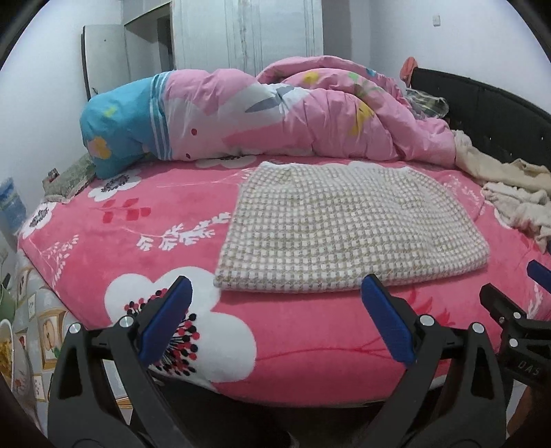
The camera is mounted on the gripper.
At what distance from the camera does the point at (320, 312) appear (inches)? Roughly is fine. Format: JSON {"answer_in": 9}
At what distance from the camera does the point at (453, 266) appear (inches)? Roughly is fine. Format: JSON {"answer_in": 9}
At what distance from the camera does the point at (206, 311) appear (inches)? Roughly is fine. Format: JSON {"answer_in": 10}
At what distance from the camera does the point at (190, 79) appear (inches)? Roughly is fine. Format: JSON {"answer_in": 19}
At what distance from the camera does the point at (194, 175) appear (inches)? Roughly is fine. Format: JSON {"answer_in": 22}
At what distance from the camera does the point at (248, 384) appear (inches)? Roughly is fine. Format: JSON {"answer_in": 8}
